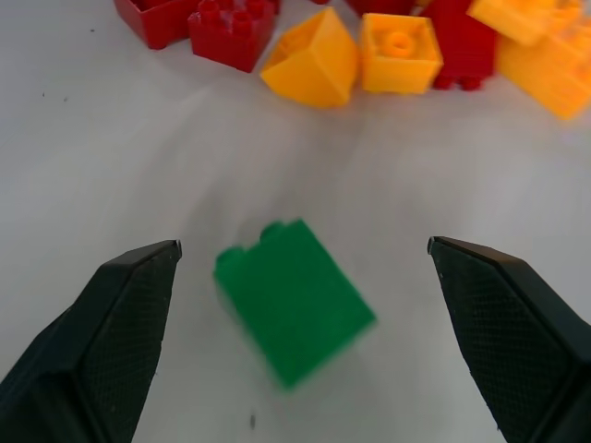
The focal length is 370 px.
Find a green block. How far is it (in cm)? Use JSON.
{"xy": [293, 300], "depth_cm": 10.3}
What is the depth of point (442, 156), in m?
0.16
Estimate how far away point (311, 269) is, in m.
0.11
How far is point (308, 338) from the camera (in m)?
0.10
